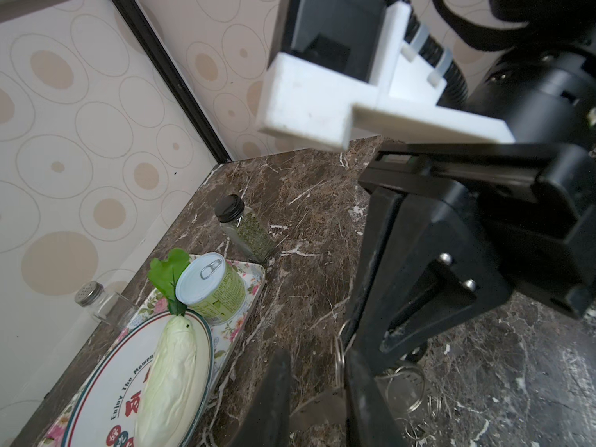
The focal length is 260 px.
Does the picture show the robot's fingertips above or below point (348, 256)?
below
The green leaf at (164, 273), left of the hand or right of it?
left
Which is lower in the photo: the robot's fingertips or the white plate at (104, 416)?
the white plate at (104, 416)
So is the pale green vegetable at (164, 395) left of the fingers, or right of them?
left
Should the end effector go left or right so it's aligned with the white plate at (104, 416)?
left
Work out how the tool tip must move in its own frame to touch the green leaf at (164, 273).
left 20.3 cm, down 13.7 cm, forward 21.6 cm
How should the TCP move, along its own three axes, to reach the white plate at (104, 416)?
left 26.5 cm, down 27.2 cm, forward 12.3 cm
